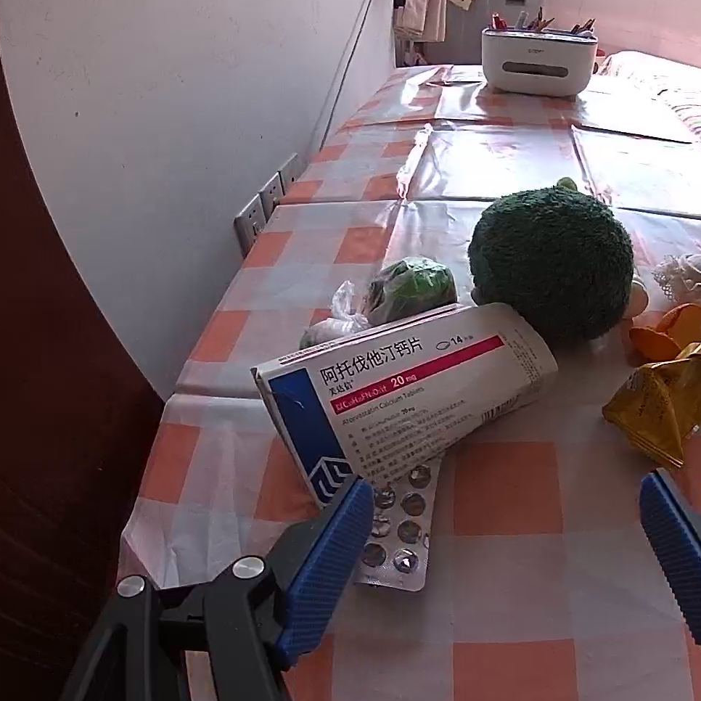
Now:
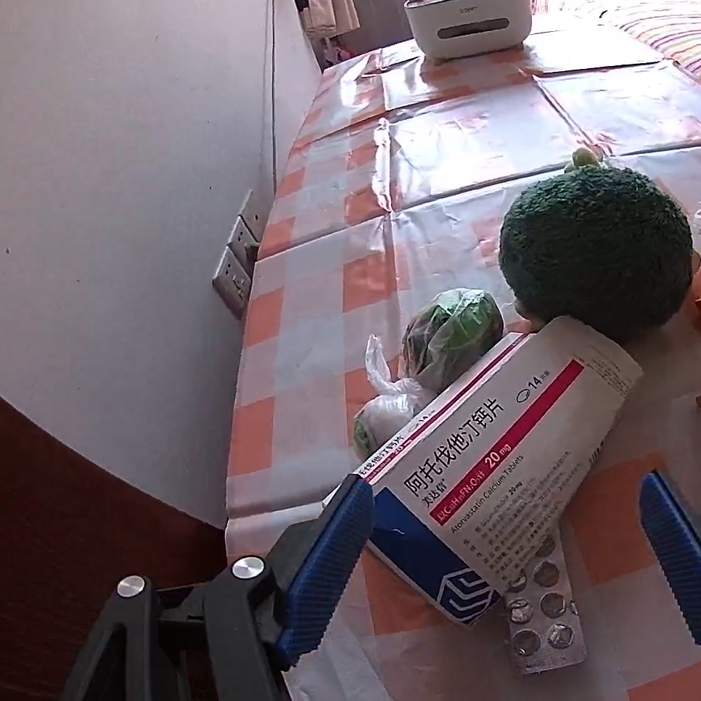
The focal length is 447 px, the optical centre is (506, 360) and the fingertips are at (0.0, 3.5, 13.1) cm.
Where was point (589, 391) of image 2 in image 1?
[501, 364]
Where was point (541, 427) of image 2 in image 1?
[448, 374]
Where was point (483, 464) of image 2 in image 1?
[389, 381]
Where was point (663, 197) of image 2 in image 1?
[614, 224]
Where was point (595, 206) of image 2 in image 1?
[551, 214]
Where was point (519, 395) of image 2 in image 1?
[439, 344]
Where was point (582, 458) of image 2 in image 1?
[475, 411]
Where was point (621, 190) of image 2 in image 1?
[577, 207]
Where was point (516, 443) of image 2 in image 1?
[422, 377]
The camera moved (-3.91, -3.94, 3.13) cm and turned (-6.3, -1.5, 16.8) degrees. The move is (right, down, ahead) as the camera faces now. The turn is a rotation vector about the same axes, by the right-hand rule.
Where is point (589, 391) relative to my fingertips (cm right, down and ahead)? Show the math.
Match in image 1: (501, 364)
Lens distortion: small
With the camera's turn undone = (501, 364) rotated by (6.3, 1.5, -16.8) degrees = (507, 315)
Parallax in x = 507 - 589 = -82 px
Pixels from centre = 507 - 506 = 1 px
Depth = (focal length * move right - pixels from centre * move ahead) / parallax = (447 * (-3.91) - 1 * 3.13) / (-82) = (-1747.77 - 3.13) / (-82) = -1750.9 / (-82) = 21.4 cm
Right of the camera = (x - centre x) * depth / focal length = (589 - 506) * 21.4 / 447 = 4.0 cm
Down from the camera = (y - centre y) * depth / focal length = (391 - 360) * 21.4 / 447 = 1.5 cm
From the fingertips = (right, down, depth) - fingertips = (4.0, 1.5, 21.4) - (0.0, 3.5, 13.1) = (4.0, -2.0, 8.3) cm
Would the fingertips close on that exact spot? no
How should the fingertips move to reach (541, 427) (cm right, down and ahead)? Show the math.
Match in image 1: (448, 374)
Lens distortion: small
With the camera's turn undone = (448, 374) rotated by (6.3, 1.5, -16.8) degrees = (459, 340)
Parallax in y = 340 - 427 = -87 px
Pixels from centre = 340 - 360 = -20 px
Depth = (focal length * move down - pixels from centre * move ahead) / parallax = (447 * (-3.94) - (-20) * 3.13) / (-87) = (-1761.18 - (-62.6)) / (-87) = -1698.58 / (-87) = 19.5 cm
Right of the camera = (x - centre x) * depth / focal length = (541 - 506) * 19.5 / 447 = 1.5 cm
Down from the camera = (y - centre y) * depth / focal length = (427 - 360) * 19.5 / 447 = 2.9 cm
From the fingertips = (right, down, depth) - fingertips = (1.5, 2.9, 19.5) - (0.0, 3.5, 13.1) = (1.5, -0.6, 6.4) cm
Would the fingertips close on that exact spot? no
